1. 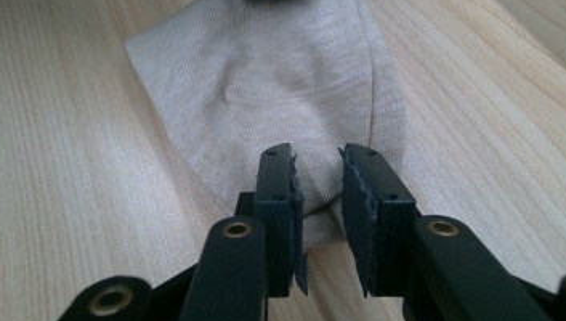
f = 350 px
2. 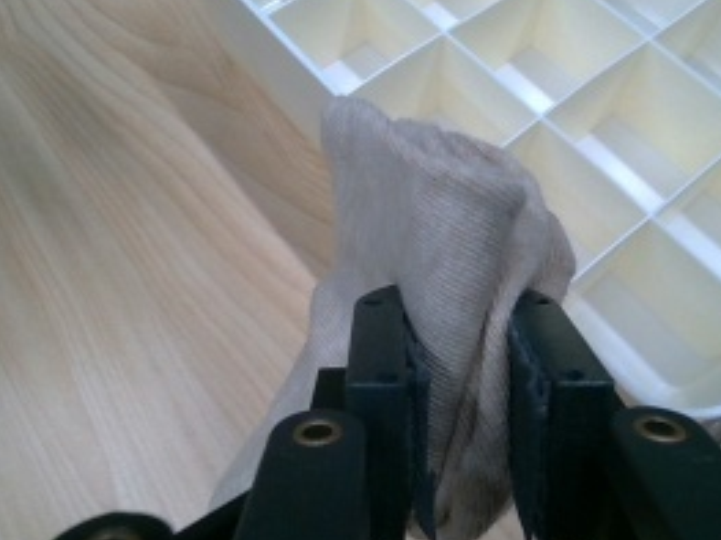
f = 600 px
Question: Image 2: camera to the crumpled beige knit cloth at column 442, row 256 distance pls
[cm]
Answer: 8.5 centimeters

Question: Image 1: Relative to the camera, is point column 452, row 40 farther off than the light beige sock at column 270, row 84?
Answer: Yes

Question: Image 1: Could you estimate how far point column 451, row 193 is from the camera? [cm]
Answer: 11.9 centimeters

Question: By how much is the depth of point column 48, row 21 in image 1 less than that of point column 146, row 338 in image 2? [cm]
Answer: 10.2 centimeters

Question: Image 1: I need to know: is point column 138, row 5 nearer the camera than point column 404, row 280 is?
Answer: No

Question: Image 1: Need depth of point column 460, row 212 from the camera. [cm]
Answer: 11.7 centimeters

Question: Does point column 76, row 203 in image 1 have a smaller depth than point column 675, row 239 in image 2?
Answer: Yes

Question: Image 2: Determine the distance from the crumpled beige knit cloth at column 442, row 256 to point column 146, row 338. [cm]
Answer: 20.3 centimeters

